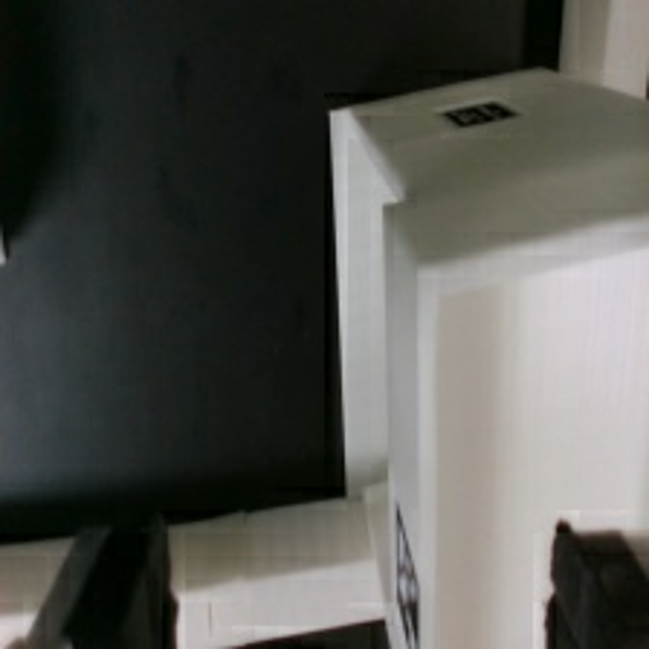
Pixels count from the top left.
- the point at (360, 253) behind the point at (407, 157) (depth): 0.075 m
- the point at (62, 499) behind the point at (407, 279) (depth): 0.120 m
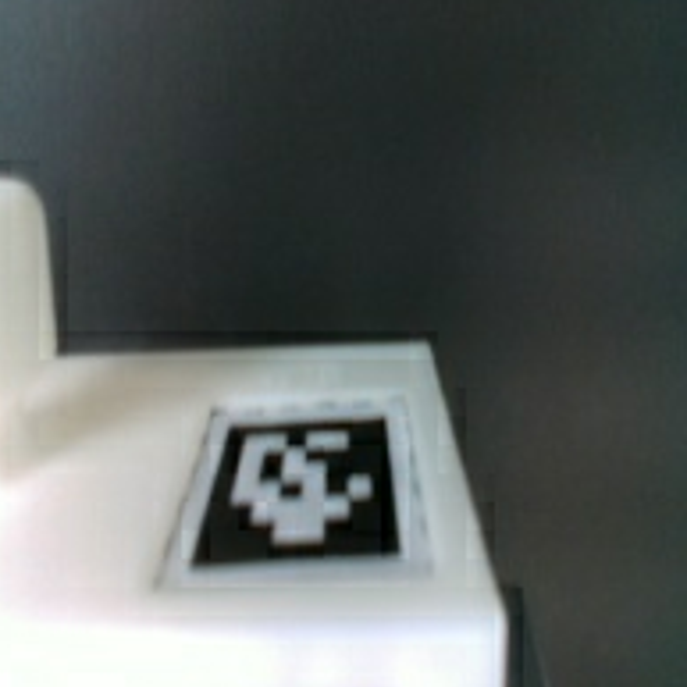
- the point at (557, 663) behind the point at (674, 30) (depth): 0.036 m
